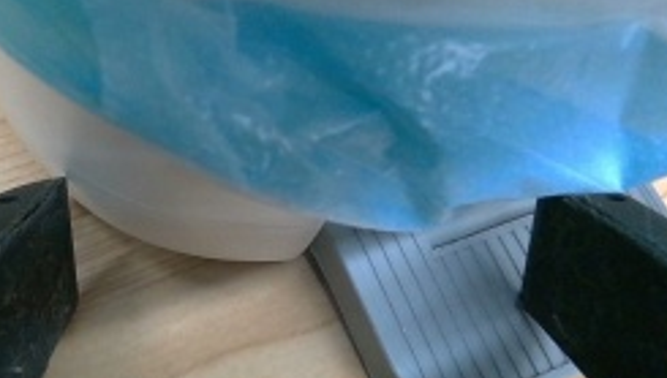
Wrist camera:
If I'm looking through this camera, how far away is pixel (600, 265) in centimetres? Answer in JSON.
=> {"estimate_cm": 8.5}
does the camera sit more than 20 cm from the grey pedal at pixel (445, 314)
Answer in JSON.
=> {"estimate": false}
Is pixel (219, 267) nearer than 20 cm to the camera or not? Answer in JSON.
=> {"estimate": true}
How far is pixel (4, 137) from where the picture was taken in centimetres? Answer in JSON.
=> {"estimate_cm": 11.1}
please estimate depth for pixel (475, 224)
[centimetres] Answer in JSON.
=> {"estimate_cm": 11.7}
